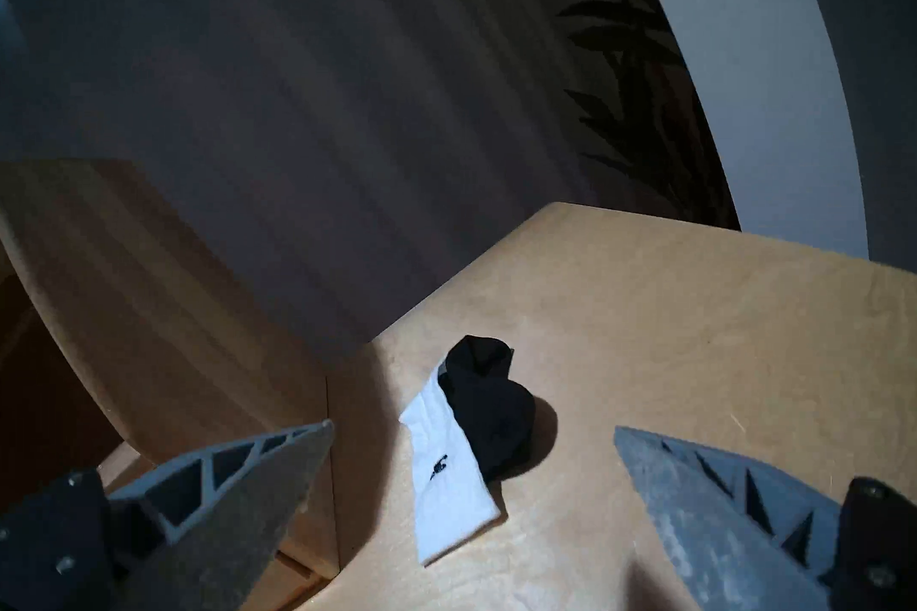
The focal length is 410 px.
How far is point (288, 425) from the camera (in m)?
0.394
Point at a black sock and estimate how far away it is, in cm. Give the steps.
Position in the image: (489, 412)
Edges: (455, 419), (525, 387)
Size in the image = sqrt((525 - 455)^2 + (419 - 387)^2) = 77 px
True size ≈ 6.0 cm
Depth = focal length * true size / size in the image = 410 * 6.0 / 77 = 31.9 cm
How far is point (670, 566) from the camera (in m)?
0.185
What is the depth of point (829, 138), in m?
0.418
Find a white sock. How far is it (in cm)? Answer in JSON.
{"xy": [452, 488], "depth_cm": 28.7}
